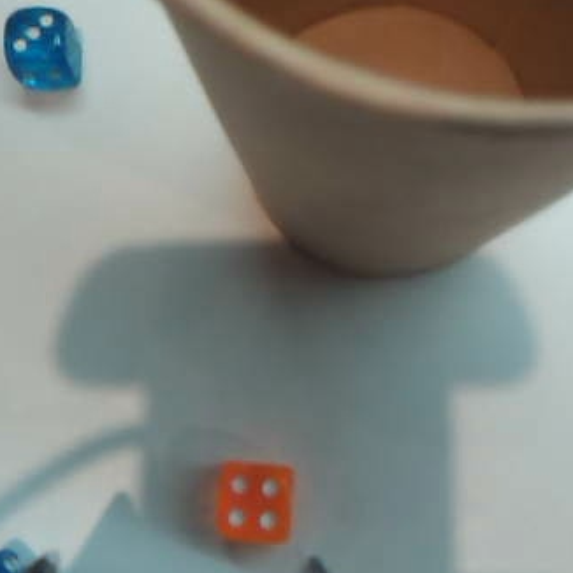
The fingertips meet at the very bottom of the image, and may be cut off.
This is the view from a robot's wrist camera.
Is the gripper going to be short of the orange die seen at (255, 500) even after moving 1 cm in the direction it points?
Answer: yes
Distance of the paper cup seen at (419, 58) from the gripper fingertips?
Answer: Estimated at 99 mm.
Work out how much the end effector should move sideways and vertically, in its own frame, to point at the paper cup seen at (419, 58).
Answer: Go 38 mm right and 33 mm up.
